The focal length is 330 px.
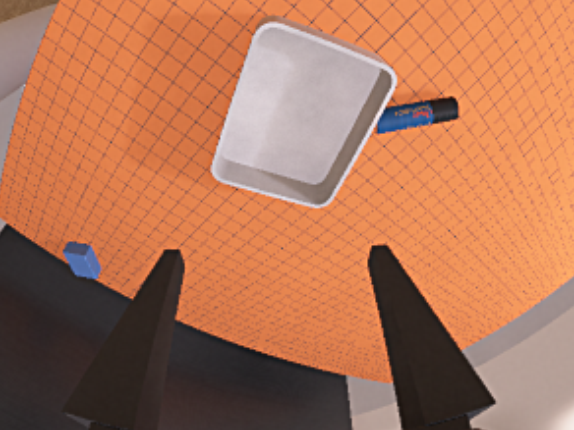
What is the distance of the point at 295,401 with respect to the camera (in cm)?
63.3

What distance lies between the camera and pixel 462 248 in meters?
0.349

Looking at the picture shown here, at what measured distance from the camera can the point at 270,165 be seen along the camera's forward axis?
25.7 cm

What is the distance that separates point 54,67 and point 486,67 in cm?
33.5

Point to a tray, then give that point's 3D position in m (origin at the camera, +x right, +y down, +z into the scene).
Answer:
[299,112], at (0.009, -0.072, 0.227)

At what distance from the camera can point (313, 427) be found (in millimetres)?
616

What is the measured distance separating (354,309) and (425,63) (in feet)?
1.018

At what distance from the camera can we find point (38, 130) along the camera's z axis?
0.745 feet

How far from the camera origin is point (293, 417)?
60.3 cm

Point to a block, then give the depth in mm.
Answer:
(81, 260), 315 mm

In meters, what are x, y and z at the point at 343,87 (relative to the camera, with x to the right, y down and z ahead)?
(0.039, -0.086, 0.214)

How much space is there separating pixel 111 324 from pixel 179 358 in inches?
5.11

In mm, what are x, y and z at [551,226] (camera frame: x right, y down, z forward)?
(345, 33, 344)

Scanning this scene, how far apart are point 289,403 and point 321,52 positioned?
653 mm

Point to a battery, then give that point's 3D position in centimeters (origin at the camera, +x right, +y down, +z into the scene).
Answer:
(417,114), at (9.3, -6.7, 21.5)

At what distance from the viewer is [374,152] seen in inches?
10.05

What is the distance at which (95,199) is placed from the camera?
281 mm
